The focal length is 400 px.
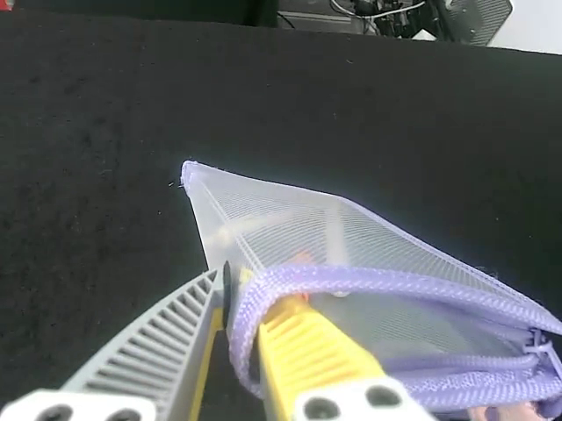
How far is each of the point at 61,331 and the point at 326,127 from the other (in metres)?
0.246

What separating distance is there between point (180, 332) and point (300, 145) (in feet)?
0.822

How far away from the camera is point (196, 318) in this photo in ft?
0.333

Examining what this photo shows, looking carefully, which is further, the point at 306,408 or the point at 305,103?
the point at 305,103

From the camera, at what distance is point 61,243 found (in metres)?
0.276

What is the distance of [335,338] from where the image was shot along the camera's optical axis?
9.3 centimetres

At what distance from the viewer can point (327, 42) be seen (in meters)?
0.378

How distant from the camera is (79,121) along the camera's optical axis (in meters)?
0.318

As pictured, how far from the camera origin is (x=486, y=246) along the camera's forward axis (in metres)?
0.305

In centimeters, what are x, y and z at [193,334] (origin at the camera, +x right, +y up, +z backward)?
(-1.8, -3.1, -9.6)

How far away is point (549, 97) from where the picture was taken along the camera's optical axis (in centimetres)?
37.5

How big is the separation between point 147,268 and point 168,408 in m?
0.211

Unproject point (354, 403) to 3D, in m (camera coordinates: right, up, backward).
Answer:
(0.015, -0.036, -0.072)

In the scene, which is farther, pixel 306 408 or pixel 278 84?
pixel 278 84

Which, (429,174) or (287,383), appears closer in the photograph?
(287,383)

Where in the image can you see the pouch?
(351, 246)

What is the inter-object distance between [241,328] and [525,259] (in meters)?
0.280

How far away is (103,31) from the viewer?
1.173 feet
